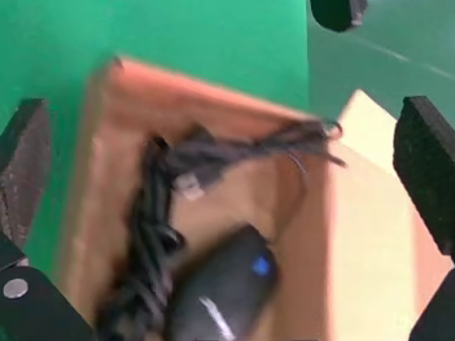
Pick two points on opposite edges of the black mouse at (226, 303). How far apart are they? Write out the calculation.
Actual span ≈ 6.3 cm
Edges: (191, 268), (253, 331)
Apparent span = sqrt((253 - 191)^2 + (331 - 268)^2) = 88 px
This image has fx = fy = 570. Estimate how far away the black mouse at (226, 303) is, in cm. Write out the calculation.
Depth = focal length * actual span / apparent span = 570 * 6.3 / 88 = 40.8 cm
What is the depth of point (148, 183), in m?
0.387
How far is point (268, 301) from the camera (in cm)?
41.1
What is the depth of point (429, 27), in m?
1.925
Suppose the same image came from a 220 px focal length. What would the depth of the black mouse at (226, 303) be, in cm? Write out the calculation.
Depth = focal length * actual span / apparent span = 220 * 6.3 / 88 = 15.8 cm
